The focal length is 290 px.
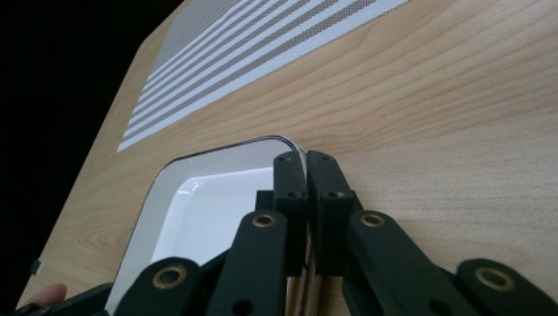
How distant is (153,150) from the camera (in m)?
0.334

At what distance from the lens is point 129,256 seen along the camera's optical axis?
0.195 m

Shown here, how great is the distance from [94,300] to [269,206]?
17.4cm

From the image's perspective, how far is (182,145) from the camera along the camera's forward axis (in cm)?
28.6

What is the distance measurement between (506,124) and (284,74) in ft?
0.474

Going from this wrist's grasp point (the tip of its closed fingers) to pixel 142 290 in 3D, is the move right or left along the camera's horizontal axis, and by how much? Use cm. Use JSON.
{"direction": "left", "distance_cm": 3.3}

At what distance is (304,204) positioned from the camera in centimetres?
7.7

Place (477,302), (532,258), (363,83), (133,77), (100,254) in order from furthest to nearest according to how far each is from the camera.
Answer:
(133,77) → (100,254) → (363,83) → (532,258) → (477,302)

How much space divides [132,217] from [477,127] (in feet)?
0.996

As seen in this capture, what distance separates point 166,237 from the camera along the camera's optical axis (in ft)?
0.678

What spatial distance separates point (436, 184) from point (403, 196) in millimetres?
13

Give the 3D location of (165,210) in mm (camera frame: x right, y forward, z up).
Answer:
(-85, 213, -39)

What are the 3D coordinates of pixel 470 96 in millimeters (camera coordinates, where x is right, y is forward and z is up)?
(78, 116, 25)

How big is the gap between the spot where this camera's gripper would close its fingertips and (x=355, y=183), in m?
0.036

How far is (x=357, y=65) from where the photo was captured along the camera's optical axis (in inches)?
6.57

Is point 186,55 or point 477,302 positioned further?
point 186,55

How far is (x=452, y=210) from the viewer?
0.339 ft

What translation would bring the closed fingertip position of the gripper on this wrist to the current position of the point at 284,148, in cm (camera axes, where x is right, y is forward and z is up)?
(-0.6, 2.4, 1.1)

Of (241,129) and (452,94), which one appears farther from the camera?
(241,129)

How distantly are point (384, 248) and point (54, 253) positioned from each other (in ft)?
1.807

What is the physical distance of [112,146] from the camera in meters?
0.468

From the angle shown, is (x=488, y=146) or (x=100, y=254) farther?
(x=100, y=254)

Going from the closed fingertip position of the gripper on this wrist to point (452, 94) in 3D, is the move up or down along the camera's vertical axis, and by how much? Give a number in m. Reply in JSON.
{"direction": "up", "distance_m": 0.034}

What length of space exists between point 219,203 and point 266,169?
4.3cm

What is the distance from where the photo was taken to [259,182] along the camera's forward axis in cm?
16.8

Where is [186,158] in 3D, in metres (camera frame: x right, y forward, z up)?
(-0.064, 0.198, -0.001)

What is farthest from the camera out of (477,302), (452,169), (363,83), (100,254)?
(100,254)
